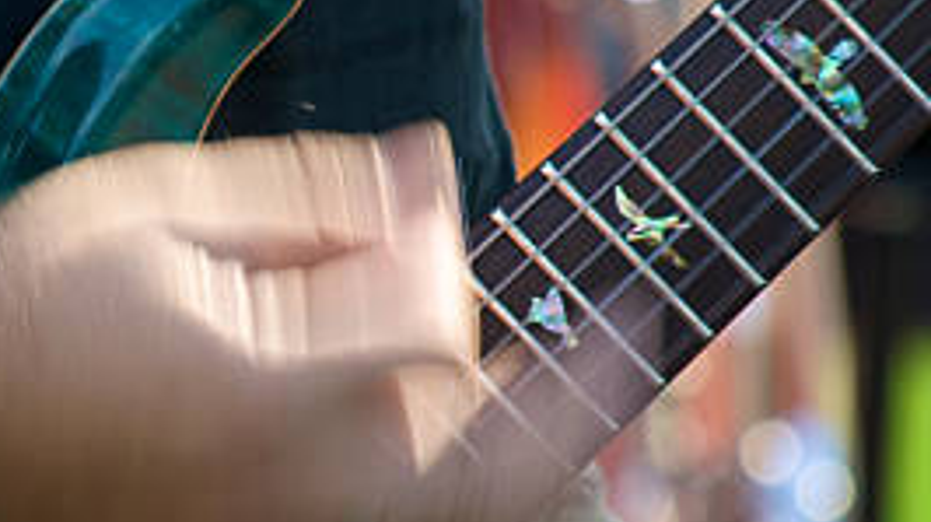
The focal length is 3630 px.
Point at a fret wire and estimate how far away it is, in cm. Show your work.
Location: (575, 292)
Edge pixels: (495, 208), (663, 383)
Span in pixels = √((663 − 495)² + (383 − 208)²) = 243 px
Physical span ≈ 5.6 cm
Distance from the camera = focal length × physical span / span in pixels = 3630 × 5.6 / 243 = 83.7 cm
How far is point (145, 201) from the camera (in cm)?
74.4
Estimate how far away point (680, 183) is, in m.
0.846
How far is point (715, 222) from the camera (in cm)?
84.6
